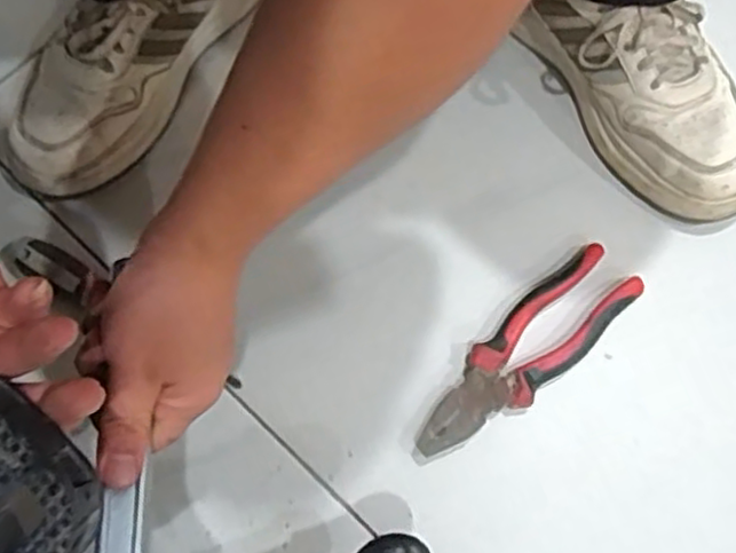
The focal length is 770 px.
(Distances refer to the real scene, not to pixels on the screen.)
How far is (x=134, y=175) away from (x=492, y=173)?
0.919 feet

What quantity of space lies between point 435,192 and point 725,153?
0.21 metres

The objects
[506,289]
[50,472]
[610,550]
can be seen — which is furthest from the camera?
[506,289]

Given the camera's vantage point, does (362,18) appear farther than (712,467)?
No

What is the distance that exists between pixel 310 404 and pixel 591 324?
0.20 m

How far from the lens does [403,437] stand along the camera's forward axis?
52.5cm

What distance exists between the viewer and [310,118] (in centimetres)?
32.5

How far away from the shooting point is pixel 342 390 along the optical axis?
0.54 m

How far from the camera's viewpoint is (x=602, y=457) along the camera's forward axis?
1.693ft

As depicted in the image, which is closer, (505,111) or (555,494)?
(555,494)

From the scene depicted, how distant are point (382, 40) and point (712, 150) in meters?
0.33

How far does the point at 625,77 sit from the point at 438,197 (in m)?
0.16

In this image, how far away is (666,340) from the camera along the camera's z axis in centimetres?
54.4

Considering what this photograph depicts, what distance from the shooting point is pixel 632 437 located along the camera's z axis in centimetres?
52.0

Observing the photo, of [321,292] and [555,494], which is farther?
[321,292]

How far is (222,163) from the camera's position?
34.8 cm

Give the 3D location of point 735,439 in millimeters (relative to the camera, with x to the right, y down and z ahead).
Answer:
(251, 111, 519)

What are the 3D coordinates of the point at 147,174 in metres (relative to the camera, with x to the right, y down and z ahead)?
(-0.173, -0.080, 0.609)

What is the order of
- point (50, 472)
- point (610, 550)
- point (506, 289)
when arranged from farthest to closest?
point (506, 289) > point (610, 550) > point (50, 472)

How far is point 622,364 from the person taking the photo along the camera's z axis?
534mm

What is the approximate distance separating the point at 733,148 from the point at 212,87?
0.40 meters

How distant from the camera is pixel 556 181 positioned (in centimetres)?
58.7

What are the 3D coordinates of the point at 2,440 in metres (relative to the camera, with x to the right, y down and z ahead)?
(-0.129, 0.058, 0.277)
